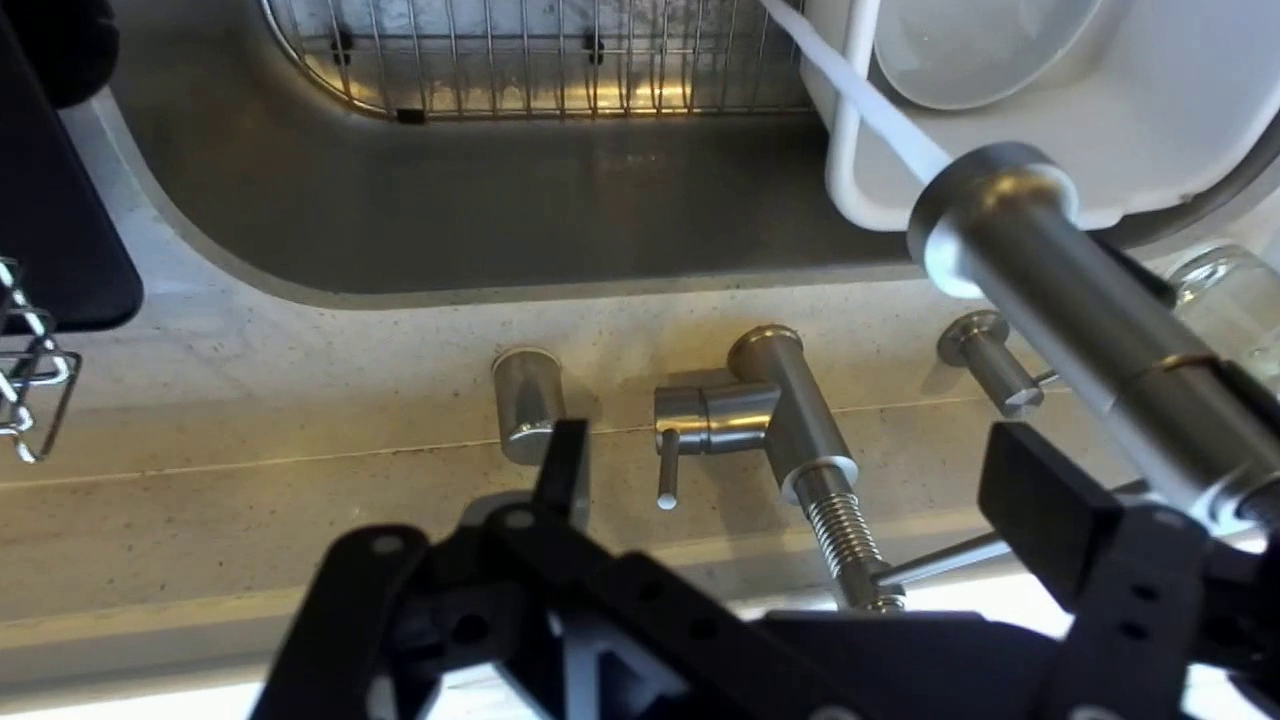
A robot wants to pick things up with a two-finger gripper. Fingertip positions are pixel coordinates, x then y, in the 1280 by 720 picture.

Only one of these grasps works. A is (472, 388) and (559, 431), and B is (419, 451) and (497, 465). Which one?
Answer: A

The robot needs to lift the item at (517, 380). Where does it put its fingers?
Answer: [[489, 382], [555, 426]]

